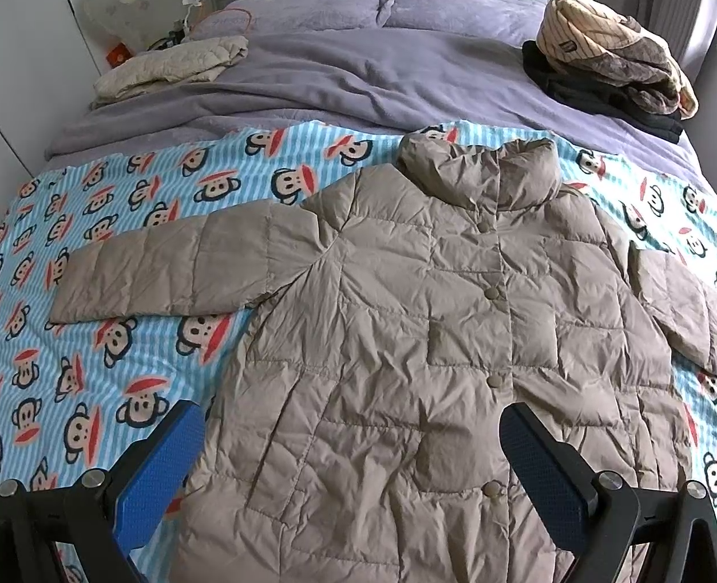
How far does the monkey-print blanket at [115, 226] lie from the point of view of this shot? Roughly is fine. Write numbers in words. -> Four hundred ninety-eight millimetres
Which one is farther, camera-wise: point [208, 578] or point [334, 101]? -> Point [334, 101]
